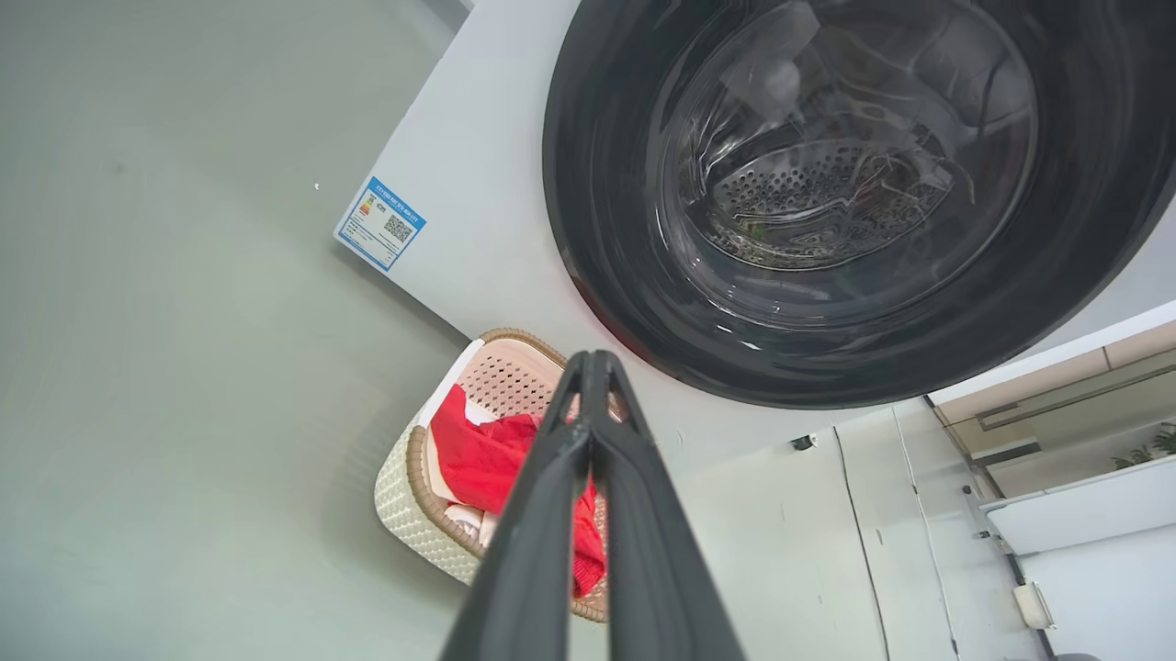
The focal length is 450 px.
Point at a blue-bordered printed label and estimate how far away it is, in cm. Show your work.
Location: (381, 228)
Opposite edges: (355, 205), (406, 246)
Span in pixels = sqrt((406 - 355)^2 + (246 - 205)^2) = 65 px
Actual span ≈ 7.0 cm
Distance from the camera = focal length * actual span / span in pixels = 450 * 7.0 / 65 = 48.5 cm
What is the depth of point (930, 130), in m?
0.365
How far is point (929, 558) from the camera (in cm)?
175.5
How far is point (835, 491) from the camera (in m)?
1.391
